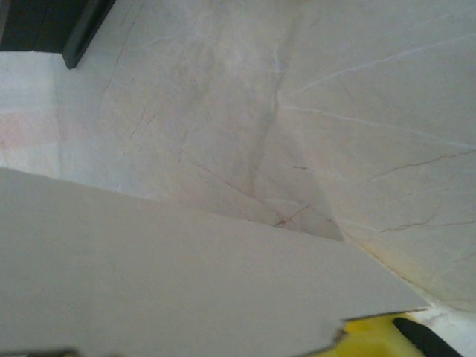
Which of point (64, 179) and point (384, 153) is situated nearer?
point (384, 153)

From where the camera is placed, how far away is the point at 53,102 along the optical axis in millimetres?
211

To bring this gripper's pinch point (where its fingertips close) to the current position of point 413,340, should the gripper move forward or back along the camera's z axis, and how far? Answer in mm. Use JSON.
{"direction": "back", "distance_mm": 36}

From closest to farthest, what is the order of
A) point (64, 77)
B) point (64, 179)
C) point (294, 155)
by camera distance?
point (294, 155) → point (64, 77) → point (64, 179)

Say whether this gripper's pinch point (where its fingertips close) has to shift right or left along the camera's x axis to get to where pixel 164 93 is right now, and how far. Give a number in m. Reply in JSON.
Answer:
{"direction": "left", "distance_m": 0.033}

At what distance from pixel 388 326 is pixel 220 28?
0.337ft

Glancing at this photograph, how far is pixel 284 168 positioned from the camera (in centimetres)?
10.4

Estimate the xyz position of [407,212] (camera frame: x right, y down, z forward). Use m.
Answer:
(0.049, 0.010, 0.083)

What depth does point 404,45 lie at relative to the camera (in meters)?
0.072

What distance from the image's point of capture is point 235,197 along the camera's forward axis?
12.4 cm

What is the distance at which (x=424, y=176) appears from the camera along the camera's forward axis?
0.254ft

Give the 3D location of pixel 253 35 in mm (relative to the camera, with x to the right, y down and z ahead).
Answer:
(6, -48, 97)

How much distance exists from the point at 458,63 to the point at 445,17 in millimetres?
11

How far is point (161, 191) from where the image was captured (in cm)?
15.6

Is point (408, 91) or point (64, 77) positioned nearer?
point (408, 91)

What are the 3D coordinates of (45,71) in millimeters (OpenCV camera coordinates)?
(-134, -77, 205)

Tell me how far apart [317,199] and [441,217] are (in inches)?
1.39

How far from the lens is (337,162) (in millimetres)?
91

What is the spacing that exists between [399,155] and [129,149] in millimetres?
135

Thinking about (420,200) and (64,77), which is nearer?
(420,200)

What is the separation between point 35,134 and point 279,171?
245 mm

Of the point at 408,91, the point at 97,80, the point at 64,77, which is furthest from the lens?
the point at 64,77

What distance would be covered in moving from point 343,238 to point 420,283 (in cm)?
2.5

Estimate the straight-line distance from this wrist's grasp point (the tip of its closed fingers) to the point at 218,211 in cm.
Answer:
4.5

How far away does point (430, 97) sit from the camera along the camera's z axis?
0.236ft

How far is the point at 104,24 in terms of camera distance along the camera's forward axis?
0.146 metres

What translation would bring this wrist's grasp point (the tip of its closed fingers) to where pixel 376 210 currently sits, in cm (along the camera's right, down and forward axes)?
(4.1, -2.6, -0.5)
